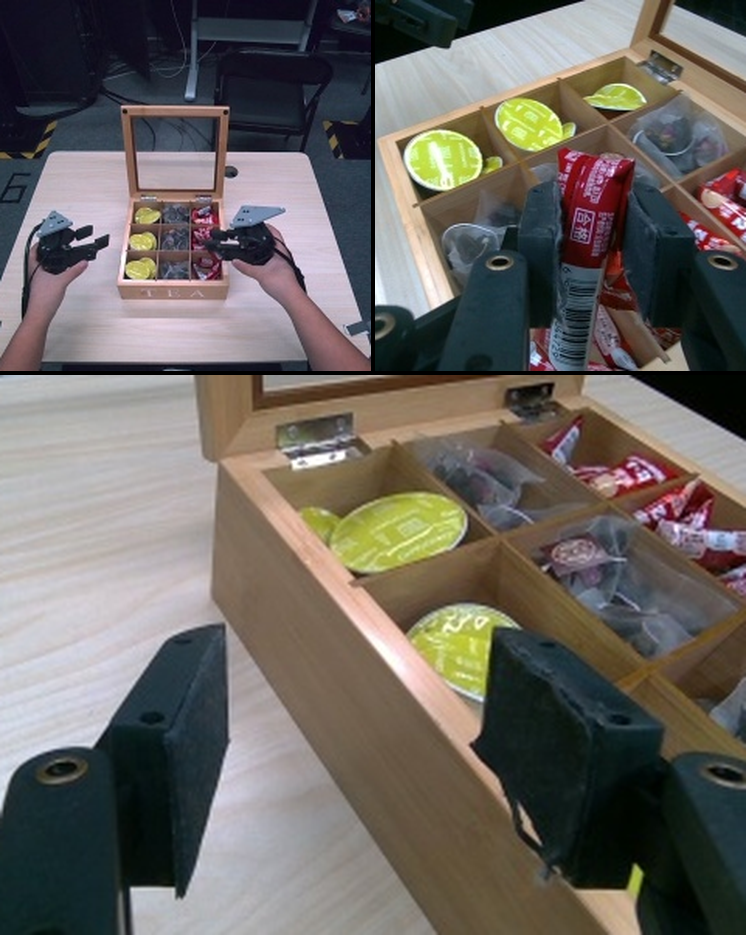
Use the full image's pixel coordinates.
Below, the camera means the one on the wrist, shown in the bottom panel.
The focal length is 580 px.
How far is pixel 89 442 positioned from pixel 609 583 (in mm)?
296

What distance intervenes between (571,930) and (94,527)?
0.270m

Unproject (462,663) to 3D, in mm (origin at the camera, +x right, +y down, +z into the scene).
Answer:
(28, 2, 189)

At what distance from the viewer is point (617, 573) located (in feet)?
0.804

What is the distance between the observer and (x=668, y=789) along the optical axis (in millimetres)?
74

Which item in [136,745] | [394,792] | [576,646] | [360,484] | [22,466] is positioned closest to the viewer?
[136,745]

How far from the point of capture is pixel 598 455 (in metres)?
0.324

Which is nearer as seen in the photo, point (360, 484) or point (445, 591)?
point (445, 591)

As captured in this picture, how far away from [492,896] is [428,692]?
59mm

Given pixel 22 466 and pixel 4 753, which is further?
pixel 22 466

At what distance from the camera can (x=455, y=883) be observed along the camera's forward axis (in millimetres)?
177

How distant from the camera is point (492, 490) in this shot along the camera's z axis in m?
0.243

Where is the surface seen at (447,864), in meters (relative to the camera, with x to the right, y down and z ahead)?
(0.022, 0.063, 0.177)

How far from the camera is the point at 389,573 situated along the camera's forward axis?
0.195 meters

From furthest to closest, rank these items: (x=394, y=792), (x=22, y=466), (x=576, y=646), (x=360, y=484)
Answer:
(x=22, y=466) > (x=360, y=484) > (x=576, y=646) > (x=394, y=792)

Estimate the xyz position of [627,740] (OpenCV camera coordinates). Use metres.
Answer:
(0.031, 0.011, 0.075)

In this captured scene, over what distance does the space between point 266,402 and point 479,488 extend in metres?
0.094

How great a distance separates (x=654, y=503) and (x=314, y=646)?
0.596ft

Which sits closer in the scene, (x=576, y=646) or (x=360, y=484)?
(x=576, y=646)

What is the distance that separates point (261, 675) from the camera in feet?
0.810

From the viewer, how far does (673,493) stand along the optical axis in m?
0.283

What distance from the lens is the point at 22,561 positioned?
0.839 feet

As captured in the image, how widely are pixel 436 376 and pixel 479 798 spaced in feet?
0.668
